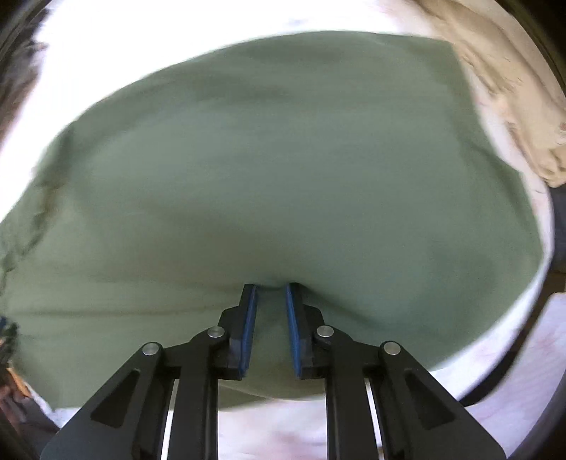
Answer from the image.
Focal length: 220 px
(1) depth of the surface at 234,400
Report lengths in inches.
Solution: 3.4 inches
(2) Camera-to-surface at 192,371 range (inches)?
Solution: 2.0 inches
(3) What's the camera's distance to the surface at 292,226 (inches)?
Solution: 4.0 inches
(4) Can you tell how far the surface at 235,124 is from the camera (inches)?
Solution: 3.8 inches
(5) Between the surface at 269,392 and the surface at 235,124, how far is it (inches)?
Solution: 5.3 inches
(6) how far away is the surface at 192,371 from the surface at 234,400
Report lengths in inches.
Solution: 2.3 inches
(7) Estimate, in the real 3D scene, the distance from the surface at 426,322 to the surface at 286,300. Report lengths in inches.
Solution: 3.3 inches
(8) please estimate depth for the surface at 426,322
Report lengths in inches.
Solution: 3.7 inches
